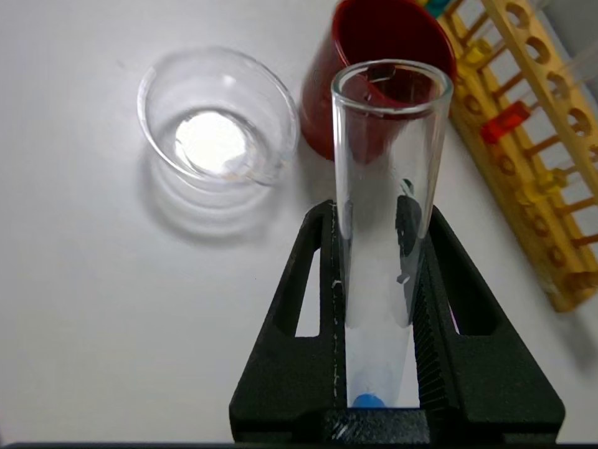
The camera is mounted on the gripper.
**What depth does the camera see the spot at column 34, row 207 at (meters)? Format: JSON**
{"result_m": 0.231}

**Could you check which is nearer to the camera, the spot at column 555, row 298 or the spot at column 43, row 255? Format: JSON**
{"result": "spot at column 43, row 255"}

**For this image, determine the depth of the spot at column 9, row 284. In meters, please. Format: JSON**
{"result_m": 0.217}

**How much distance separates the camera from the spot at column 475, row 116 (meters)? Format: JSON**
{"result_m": 0.338}

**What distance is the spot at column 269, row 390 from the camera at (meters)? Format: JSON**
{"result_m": 0.111}

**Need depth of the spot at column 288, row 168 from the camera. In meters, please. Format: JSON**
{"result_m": 0.286}

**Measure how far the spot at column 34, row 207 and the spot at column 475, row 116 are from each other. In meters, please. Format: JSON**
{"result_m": 0.324}

